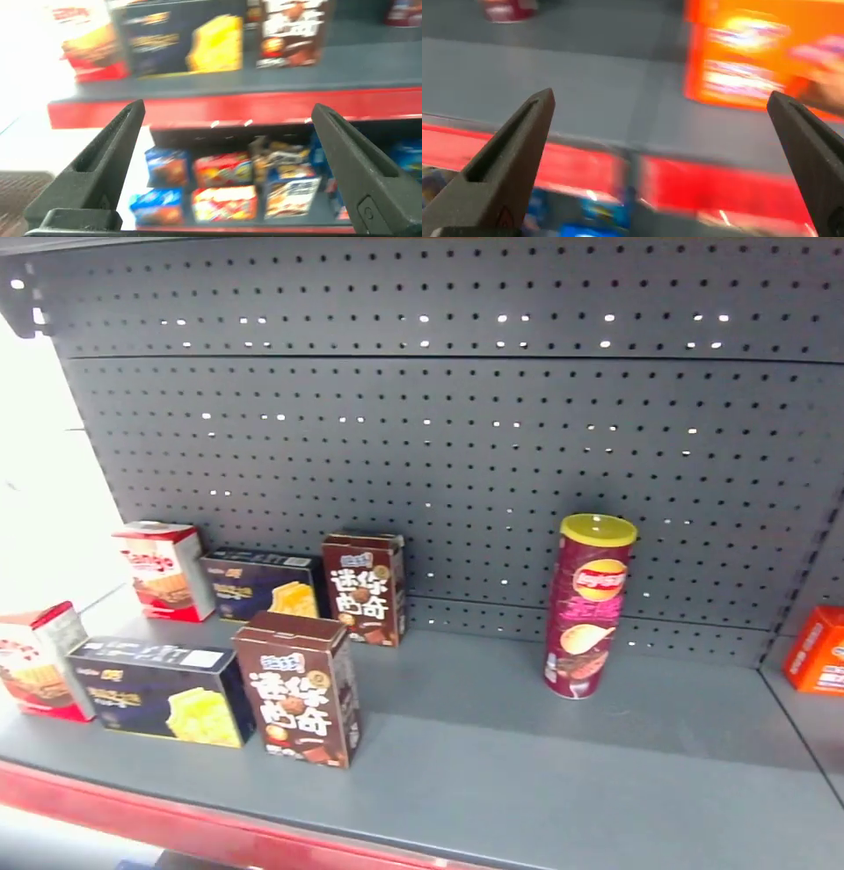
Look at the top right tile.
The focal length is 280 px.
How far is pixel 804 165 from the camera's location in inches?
3.74

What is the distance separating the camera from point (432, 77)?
32.3 centimetres

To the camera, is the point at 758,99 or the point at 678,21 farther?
the point at 678,21

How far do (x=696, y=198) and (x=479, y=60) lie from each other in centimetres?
30.1

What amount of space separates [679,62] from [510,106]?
0.191 meters

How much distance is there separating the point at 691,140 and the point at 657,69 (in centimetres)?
11.4

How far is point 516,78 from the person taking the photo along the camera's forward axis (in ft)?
1.016

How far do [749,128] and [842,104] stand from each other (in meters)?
0.095

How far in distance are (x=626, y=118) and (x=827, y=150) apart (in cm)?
18.4

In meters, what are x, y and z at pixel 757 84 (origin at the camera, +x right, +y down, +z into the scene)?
(0.118, -0.032, 0.258)

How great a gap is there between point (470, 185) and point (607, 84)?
0.749ft

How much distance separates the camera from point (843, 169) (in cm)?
7.9

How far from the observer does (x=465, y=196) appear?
2.86 inches

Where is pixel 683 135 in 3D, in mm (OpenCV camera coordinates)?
(44, 15, 240)

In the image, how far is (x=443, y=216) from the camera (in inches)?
2.65

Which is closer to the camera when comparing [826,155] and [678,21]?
[826,155]

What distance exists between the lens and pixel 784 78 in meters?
0.248

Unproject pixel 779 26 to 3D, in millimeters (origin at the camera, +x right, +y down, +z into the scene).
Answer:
(122, -77, 222)

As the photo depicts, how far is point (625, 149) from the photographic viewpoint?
0.790ft

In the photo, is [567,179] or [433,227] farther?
[567,179]

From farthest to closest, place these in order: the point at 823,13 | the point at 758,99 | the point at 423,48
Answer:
the point at 423,48 > the point at 758,99 > the point at 823,13

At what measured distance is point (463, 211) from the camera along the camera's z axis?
0.068 m

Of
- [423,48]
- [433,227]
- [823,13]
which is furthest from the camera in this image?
[423,48]
